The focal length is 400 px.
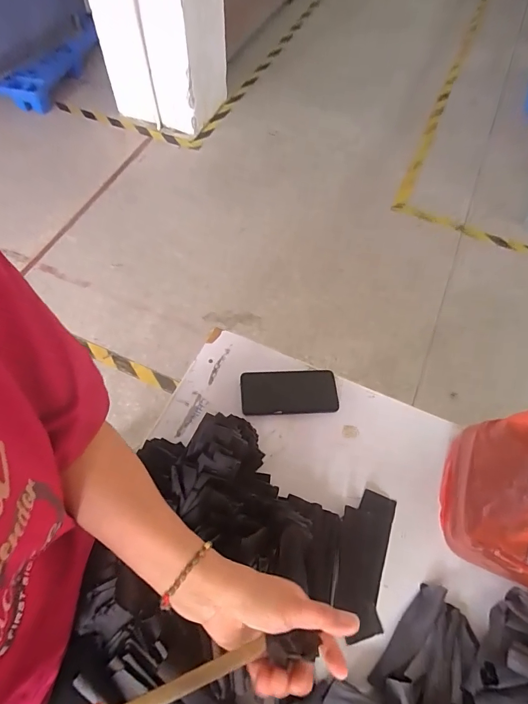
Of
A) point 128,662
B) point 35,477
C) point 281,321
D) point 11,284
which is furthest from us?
point 281,321

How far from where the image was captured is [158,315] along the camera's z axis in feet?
5.92

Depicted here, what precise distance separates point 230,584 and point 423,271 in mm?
2174

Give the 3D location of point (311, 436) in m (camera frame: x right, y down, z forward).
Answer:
(0.077, 0.140, 0.669)

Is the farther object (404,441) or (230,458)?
(404,441)

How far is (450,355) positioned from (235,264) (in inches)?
39.94

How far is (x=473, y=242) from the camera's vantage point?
205.5 centimetres

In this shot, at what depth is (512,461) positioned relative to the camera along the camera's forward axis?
52.7 centimetres

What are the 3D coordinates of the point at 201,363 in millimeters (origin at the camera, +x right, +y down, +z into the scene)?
(-117, 21, 739)

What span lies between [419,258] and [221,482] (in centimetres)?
203.9

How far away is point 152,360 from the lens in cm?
163.2

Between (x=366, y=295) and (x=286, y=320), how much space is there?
40.2cm

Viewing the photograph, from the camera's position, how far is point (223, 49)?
90.83 inches

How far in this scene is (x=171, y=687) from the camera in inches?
12.92

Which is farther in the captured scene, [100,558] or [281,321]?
[281,321]

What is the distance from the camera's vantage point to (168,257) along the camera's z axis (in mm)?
1811

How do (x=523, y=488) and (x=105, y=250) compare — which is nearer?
(x=523, y=488)

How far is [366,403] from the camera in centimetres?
69.9

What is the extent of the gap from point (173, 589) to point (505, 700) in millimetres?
421

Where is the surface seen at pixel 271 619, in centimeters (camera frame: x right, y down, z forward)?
(0.5, 23.1, 34.4)

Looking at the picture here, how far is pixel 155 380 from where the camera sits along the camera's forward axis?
5.250ft

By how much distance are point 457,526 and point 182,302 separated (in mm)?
1426

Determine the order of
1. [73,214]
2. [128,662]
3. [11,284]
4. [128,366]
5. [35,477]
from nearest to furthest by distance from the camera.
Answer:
1. [11,284]
2. [35,477]
3. [128,662]
4. [128,366]
5. [73,214]
